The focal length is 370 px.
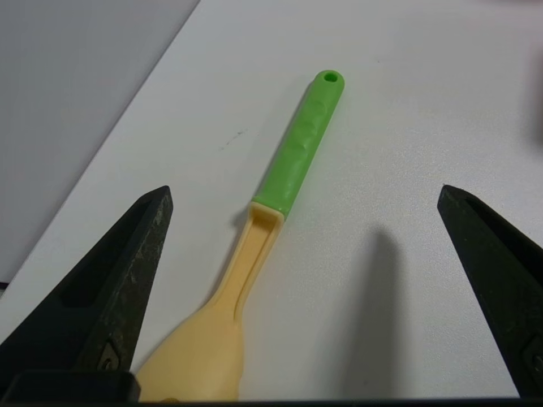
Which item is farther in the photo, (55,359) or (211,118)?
(211,118)

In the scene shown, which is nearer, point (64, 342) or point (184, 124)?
point (64, 342)

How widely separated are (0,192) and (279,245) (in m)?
0.129

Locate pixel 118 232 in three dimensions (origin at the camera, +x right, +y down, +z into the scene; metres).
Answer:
(-0.038, 0.007, 0.092)

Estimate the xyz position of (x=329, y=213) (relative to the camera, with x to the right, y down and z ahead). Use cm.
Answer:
(2.4, 0.4, 15.3)

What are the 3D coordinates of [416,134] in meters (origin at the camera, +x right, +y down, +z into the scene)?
(0.066, -0.031, 0.163)

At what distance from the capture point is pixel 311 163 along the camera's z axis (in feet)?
0.510

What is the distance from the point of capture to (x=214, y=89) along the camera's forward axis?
17.4 cm

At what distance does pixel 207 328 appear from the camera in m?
0.131

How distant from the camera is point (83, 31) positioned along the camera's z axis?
191mm

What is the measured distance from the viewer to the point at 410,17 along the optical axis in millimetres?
185

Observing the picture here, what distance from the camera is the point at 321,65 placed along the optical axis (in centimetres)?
17.7

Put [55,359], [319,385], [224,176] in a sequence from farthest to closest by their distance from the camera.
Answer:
1. [224,176]
2. [319,385]
3. [55,359]

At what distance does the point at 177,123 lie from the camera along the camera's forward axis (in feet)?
0.553

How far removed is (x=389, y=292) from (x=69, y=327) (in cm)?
11.3

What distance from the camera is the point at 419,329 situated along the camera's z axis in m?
0.138

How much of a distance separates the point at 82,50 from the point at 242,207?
123mm

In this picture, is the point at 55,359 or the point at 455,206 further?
the point at 455,206

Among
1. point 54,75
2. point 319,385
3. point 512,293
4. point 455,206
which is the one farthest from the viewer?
point 54,75

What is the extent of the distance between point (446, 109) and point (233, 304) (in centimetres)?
12.9

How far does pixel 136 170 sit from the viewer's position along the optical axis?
0.161 meters

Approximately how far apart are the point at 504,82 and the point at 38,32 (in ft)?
0.782

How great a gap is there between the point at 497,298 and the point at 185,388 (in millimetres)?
98
